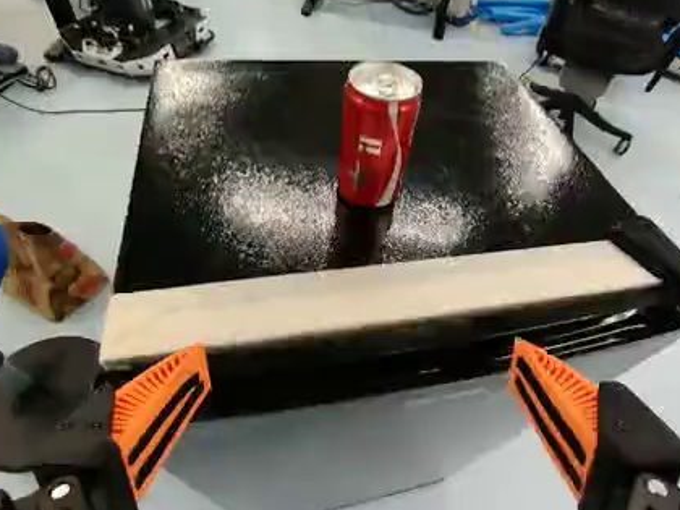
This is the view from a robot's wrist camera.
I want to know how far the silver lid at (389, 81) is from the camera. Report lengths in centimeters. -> Depth: 28cm.
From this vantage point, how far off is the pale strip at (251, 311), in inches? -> Estimated at 11in.
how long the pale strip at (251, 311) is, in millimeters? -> Roughly 418mm.
